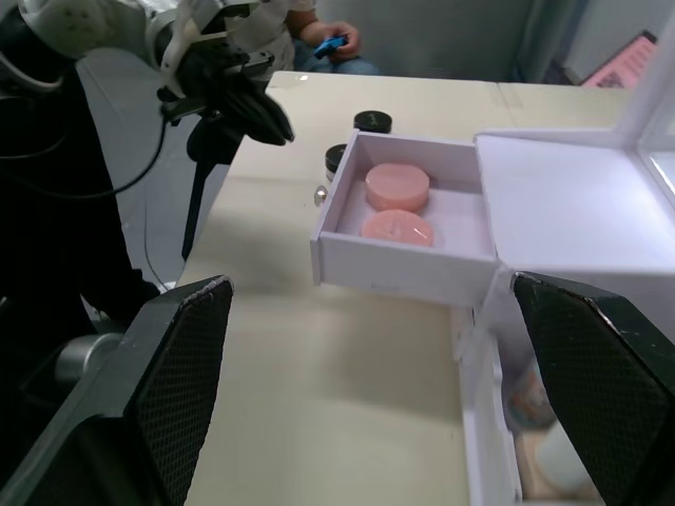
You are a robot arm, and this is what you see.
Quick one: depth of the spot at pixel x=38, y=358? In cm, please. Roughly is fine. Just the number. 42
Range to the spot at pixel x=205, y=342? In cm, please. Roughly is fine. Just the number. 8
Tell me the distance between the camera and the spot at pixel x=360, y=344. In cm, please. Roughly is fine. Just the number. 34
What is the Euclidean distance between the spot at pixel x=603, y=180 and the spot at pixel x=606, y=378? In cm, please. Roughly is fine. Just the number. 29
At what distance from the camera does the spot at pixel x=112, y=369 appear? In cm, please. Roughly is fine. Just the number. 6
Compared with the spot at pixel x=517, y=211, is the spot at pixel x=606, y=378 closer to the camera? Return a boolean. True
